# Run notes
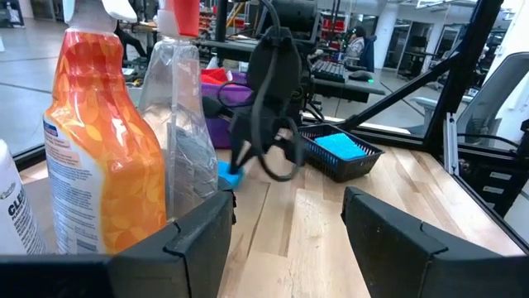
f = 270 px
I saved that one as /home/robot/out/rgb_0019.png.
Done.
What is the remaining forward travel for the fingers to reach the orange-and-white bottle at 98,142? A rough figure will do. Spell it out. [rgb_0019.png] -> three inches
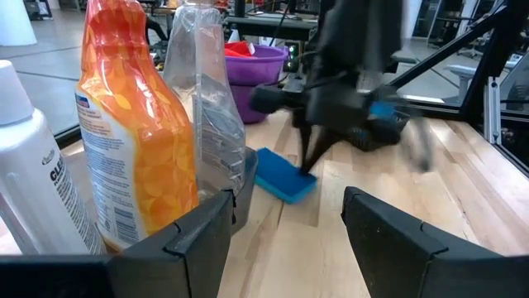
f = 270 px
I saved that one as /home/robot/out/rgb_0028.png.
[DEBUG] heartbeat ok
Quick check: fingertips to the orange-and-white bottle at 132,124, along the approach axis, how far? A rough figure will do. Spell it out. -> three inches
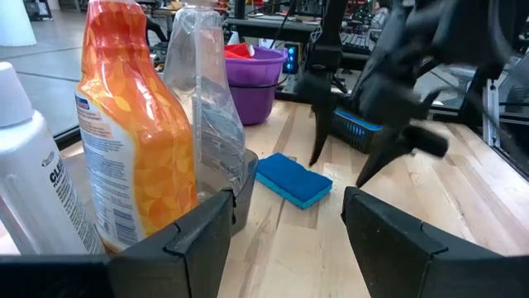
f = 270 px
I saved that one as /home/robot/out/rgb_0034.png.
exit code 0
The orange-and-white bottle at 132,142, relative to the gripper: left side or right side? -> left
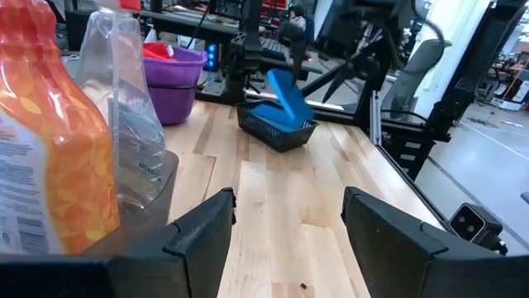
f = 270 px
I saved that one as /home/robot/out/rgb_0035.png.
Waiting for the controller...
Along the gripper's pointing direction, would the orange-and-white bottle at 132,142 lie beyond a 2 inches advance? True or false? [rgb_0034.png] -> true
